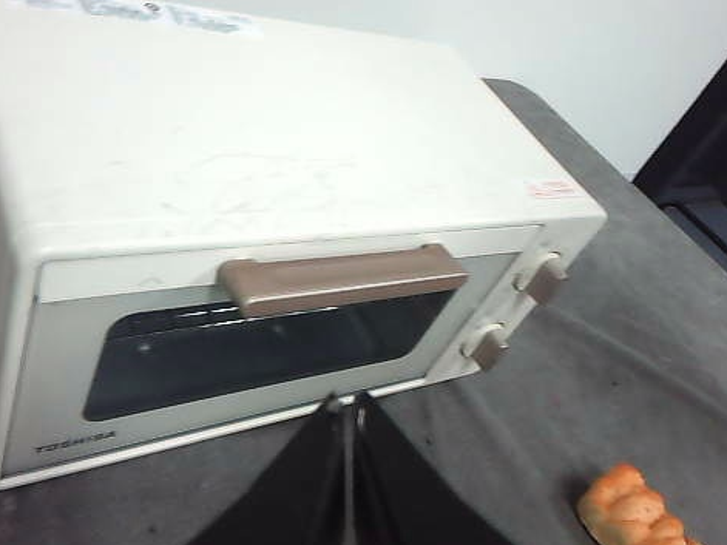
Q: Would the hand remain short of the oven at (x=229, y=201) following a 0.33 meters forward move along its axis? Yes or no?
A: No.
Q: how far left or right do the fingers have to go to be in line with the oven at (x=229, y=201)
A: Left by 0.056 meters.
